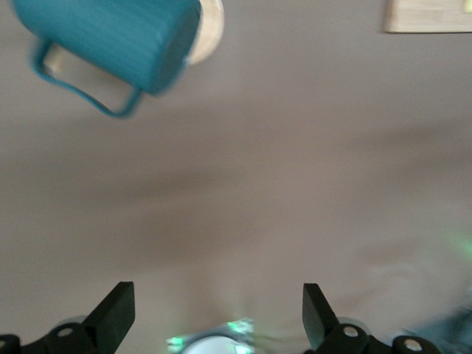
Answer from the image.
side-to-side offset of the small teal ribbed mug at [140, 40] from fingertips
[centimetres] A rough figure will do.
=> 6cm left
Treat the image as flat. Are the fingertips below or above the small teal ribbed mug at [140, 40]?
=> below
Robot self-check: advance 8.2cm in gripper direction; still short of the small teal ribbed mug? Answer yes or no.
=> no
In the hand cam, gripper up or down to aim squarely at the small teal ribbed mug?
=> up
